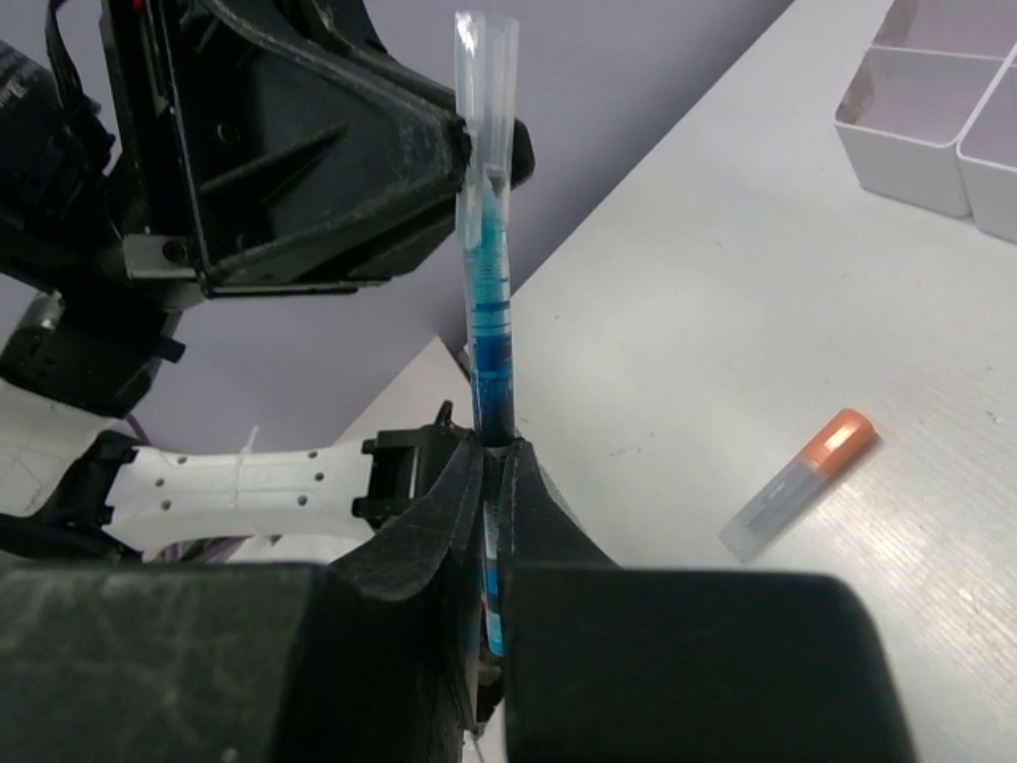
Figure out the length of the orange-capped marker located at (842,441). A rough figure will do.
around 5 in
